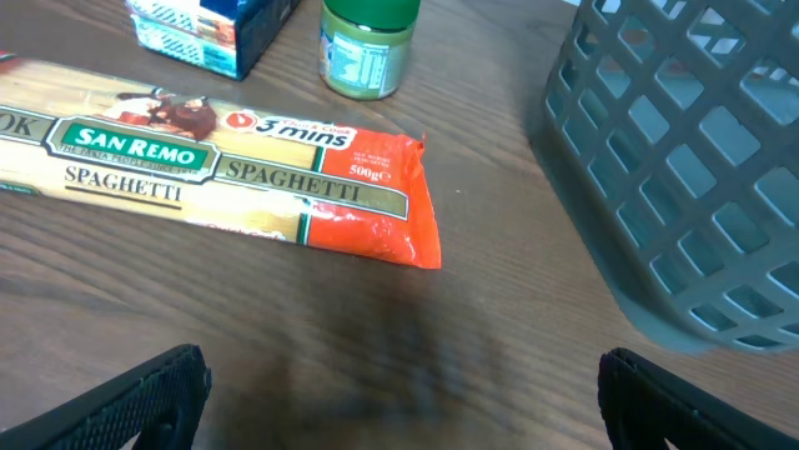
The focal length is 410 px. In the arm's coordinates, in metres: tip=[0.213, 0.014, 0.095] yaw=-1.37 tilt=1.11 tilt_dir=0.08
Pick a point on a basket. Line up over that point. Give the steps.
Basket: at (672, 93)
Spot straight below the gripper: (343, 440)
Gap right in the image ≈ 0.135 m
Gap up in the image ≈ 0.142 m
Image right, in the arm's axes = (cos(yaw), sin(yaw)) = (cos(-1.37), sin(-1.37)) = (0.199, -0.980)
Image up, in the arm's axes = (-sin(yaw), cos(yaw)) = (0.980, 0.199)
Move = gap right × image right + gap up × image up = 0.135 × (0.199, -0.980) + 0.142 × (0.980, 0.199) = (0.166, -0.104) m
Target = tip + move = (0.213, 0.014) + (0.166, -0.104) = (0.379, -0.090) m
Distance to move = √(0.166² + (-0.104)²) = 0.196 m
Lined up already (within 0.02 m)? 0.196 ≥ 0.02, so no
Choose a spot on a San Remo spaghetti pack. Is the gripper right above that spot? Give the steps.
San Remo spaghetti pack: at (117, 144)
Spot straight below the gripper: (343, 440)
Gap right in the image ≈ -0.131 m
Gap up in the image ≈ 0.124 m
Image right, in the arm's axes = (cos(yaw), sin(yaw)) = (cos(-1.37), sin(-1.37)) = (0.199, -0.980)
Image up, in the arm's axes = (-sin(yaw), cos(yaw)) = (0.980, 0.199)
Move = gap right × image right + gap up × image up = -0.131 × (0.199, -0.980) + 0.124 × (0.980, 0.199) = (0.095, 0.153) m
Target = tip + move = (0.213, 0.014) + (0.095, 0.153) = (0.308, 0.167) m
Distance to move = √(0.095² + 0.153²) = 0.180 m
Lined up (within 0.02 m)? 0.180 ≥ 0.02, so no
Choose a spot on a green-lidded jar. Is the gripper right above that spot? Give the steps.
Green-lidded jar: at (367, 25)
Spot straight below the gripper: (343, 440)
Gap right in the image ≈ -0.015 m, ignoring height (the point only appears right of the landing spot because of the viewpoint)
Gap up in the image ≈ 0.230 m
Image right, in the arm's axes = (cos(yaw), sin(yaw)) = (cos(-1.37), sin(-1.37)) = (0.199, -0.980)
Image up, in the arm's axes = (-sin(yaw), cos(yaw)) = (0.980, 0.199)
Move = gap right × image right + gap up × image up = -0.015 × (0.199, -0.980) + 0.230 × (0.980, 0.199) = (0.222, 0.060) m
Target = tip + move = (0.213, 0.014) + (0.222, 0.060) = (0.435, 0.074) m
Distance to move = √(0.222² + 0.060²) = 0.230 m
Lined up (within 0.02 m)? 0.230 ≥ 0.02, so no
